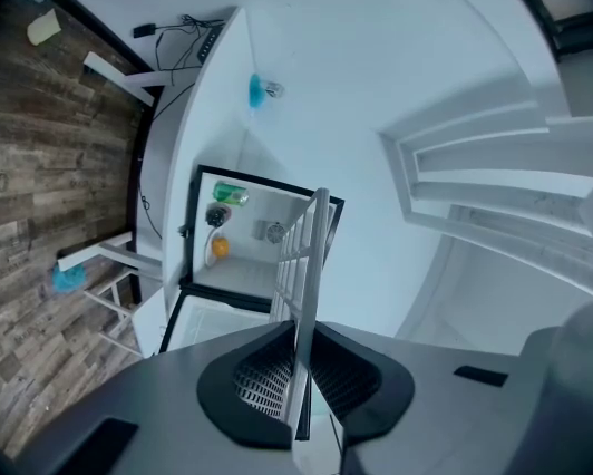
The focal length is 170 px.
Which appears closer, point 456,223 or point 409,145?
point 456,223

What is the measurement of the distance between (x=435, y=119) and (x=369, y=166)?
1.665 feet

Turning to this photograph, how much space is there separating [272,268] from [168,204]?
1.645ft

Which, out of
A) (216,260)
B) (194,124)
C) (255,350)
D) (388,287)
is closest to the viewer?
(255,350)

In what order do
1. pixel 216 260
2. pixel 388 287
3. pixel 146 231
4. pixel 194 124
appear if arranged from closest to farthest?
pixel 194 124 < pixel 216 260 < pixel 146 231 < pixel 388 287

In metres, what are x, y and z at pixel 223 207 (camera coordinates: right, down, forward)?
(-0.267, -0.108, 0.583)

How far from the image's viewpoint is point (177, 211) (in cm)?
44.2

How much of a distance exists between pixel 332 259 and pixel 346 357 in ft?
3.781

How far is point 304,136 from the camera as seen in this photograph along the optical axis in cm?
94.1

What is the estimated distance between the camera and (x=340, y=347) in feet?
0.243

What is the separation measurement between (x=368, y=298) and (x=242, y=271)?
3.723 feet

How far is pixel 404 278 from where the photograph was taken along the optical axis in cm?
134.7

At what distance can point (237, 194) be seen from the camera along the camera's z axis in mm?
551

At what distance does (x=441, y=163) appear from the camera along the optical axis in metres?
0.892

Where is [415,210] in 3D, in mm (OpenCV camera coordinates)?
(941, -218, 1154)

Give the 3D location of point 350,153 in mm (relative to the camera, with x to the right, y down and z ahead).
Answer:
(354, -558, 1008)

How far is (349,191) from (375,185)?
20.8cm

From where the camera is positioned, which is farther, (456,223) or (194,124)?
(456,223)

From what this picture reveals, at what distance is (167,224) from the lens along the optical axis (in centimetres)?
41.0

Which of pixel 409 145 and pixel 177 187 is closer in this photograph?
pixel 177 187

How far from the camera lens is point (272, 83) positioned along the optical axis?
722 mm

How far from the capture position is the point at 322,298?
1.261 meters

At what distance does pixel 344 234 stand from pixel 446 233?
2.186 ft
